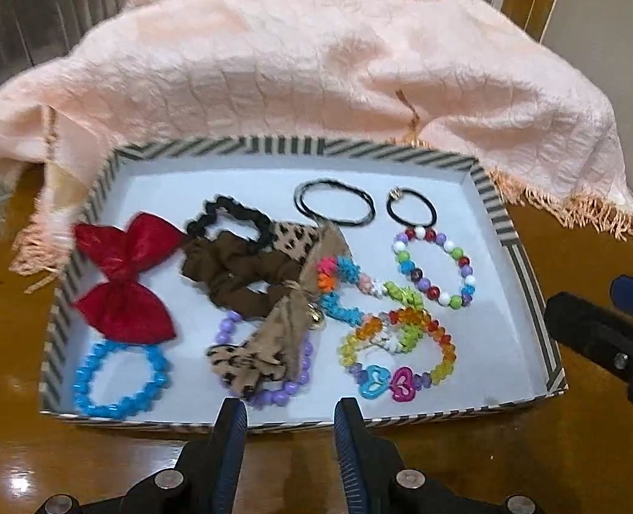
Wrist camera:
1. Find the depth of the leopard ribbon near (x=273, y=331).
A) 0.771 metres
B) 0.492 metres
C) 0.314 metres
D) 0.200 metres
D
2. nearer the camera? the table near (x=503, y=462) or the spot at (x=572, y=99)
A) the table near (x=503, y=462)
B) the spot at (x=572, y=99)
A
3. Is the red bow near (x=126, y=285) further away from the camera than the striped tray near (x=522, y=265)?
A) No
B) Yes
A
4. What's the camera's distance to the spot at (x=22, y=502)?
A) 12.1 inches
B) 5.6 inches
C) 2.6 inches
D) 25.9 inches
B
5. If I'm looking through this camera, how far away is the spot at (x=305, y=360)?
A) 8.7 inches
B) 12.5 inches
A
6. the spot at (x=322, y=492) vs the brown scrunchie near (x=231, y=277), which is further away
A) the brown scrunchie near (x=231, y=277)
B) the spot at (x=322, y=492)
A
